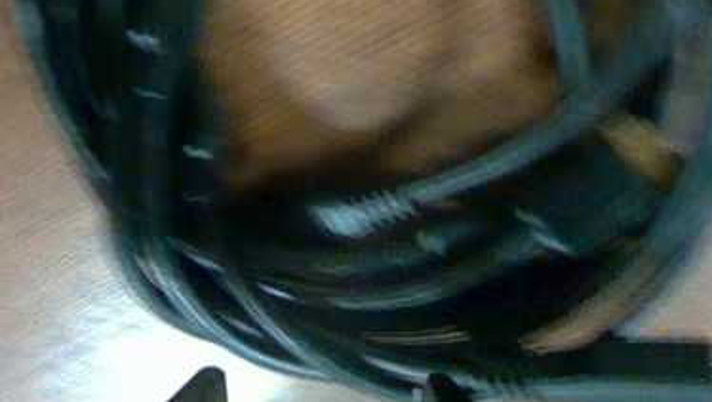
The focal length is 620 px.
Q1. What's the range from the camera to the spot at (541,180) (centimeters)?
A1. 12.1 centimeters

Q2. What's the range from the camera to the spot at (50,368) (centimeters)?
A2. 19.1 centimeters

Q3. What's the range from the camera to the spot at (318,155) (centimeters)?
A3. 14.3 centimeters

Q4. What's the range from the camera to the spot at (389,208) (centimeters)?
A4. 13.2 centimeters

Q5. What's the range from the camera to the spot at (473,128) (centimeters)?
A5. 13.5 centimeters

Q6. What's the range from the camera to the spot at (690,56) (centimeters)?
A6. 10.6 centimeters

